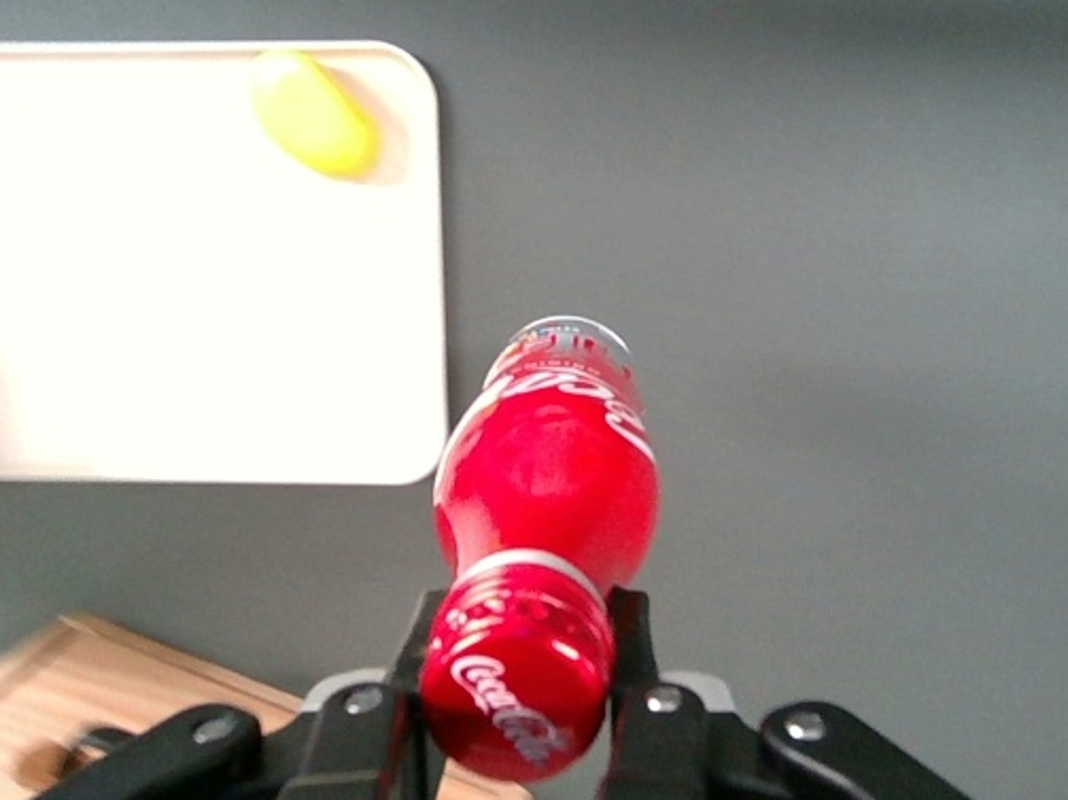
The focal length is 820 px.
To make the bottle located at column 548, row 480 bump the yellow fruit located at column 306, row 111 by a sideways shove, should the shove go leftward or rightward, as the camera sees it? leftward
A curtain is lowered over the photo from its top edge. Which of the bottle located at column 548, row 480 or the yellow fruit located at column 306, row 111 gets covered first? the yellow fruit
